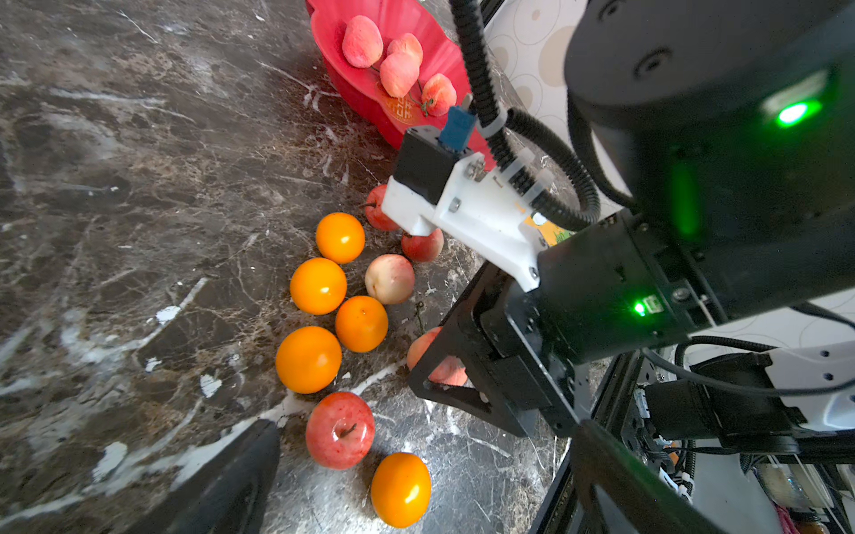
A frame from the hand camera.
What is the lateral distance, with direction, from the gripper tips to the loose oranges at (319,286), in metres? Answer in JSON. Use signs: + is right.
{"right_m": -0.061}
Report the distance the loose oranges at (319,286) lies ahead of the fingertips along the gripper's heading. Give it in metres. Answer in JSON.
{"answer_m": 0.089}
